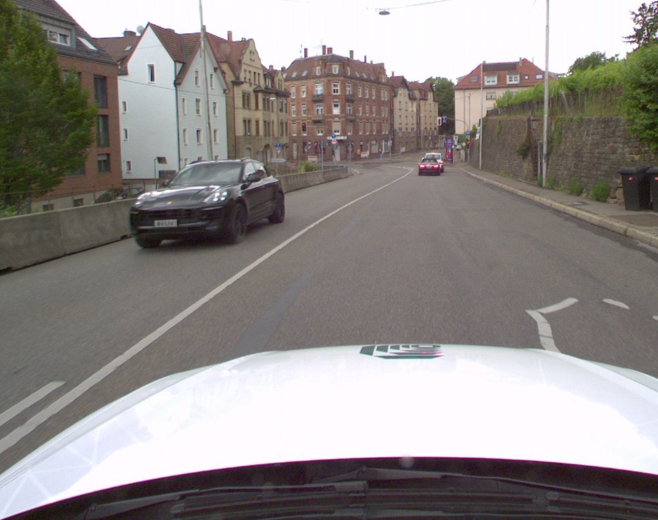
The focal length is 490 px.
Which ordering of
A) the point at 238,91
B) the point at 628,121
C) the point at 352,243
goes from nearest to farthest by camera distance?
the point at 352,243 → the point at 628,121 → the point at 238,91

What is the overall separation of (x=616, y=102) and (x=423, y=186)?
433 inches

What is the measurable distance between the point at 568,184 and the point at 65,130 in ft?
54.4

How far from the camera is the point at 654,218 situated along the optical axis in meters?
10.00

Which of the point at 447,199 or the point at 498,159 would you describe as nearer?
the point at 447,199

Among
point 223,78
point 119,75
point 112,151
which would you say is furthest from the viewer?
point 223,78

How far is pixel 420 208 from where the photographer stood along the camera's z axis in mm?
14052

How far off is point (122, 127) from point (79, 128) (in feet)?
112

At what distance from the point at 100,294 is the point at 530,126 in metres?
22.6

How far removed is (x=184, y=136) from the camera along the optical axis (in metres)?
47.1

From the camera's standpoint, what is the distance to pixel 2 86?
44.3ft

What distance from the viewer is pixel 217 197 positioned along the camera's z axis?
31.6 ft

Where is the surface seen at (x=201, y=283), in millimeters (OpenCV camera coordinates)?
(-1583, 248, 6789)

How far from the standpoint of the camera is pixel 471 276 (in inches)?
251

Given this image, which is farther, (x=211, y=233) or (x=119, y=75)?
(x=119, y=75)

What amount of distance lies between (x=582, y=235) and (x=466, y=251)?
10.5 feet

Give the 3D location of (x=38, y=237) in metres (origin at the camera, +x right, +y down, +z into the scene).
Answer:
(-4.88, -0.47, 9.26)

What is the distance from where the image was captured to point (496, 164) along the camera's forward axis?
3578 centimetres

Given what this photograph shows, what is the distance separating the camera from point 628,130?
39.4ft

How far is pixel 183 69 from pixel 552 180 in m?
37.1

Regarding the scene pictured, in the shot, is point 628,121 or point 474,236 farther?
point 628,121

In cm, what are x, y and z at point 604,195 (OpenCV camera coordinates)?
(796, -174, 1330)

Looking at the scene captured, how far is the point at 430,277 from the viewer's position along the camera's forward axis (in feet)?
21.1
